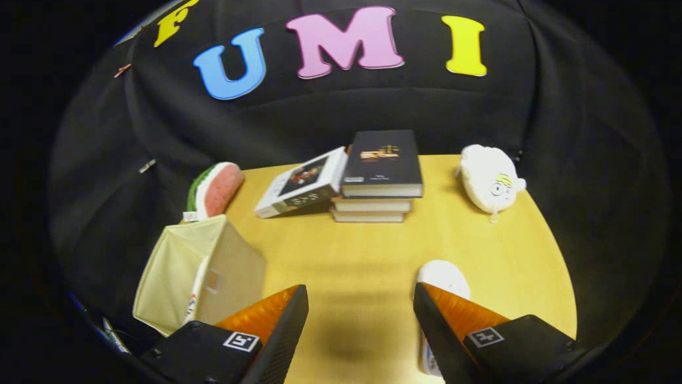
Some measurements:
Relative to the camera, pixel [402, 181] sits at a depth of 39.2 cm.
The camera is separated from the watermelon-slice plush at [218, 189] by 60.2 cm.
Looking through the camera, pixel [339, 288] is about 35.5 cm away.
